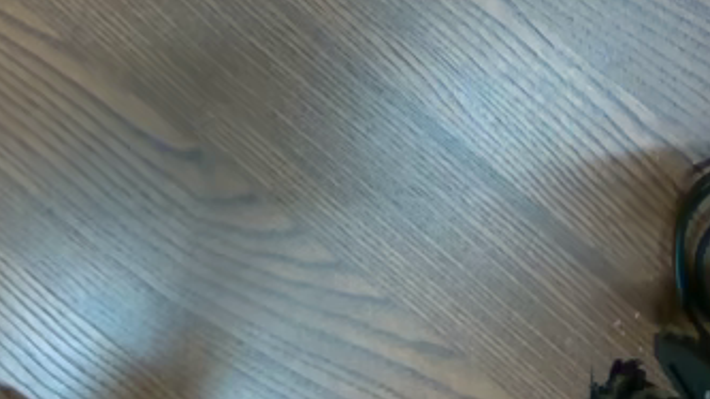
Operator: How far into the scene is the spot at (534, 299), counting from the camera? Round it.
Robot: ~0.40 m
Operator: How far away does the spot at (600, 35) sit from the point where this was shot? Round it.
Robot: ~0.37 m
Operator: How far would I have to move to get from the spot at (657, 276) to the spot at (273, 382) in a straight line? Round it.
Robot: ~0.22 m
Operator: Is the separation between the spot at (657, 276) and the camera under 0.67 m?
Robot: yep
